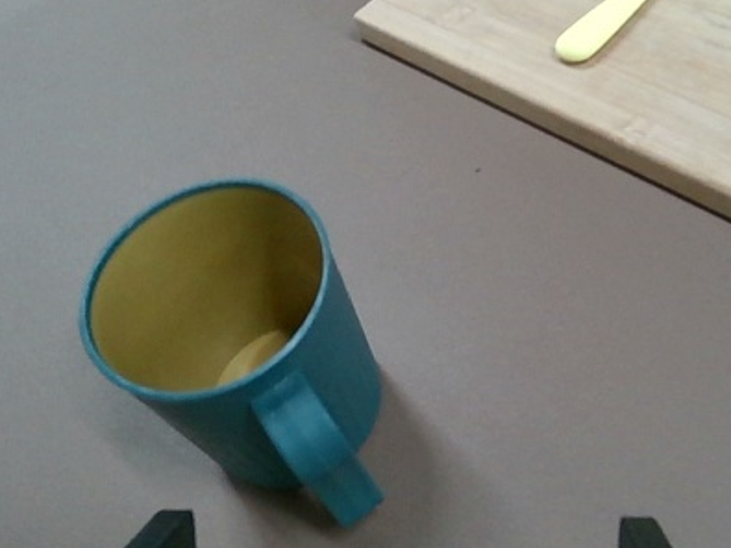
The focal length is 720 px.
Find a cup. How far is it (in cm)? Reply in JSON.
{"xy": [219, 317], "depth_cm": 29.6}
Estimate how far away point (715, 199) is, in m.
0.328
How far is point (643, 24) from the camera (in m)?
0.387
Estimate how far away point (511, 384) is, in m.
0.298
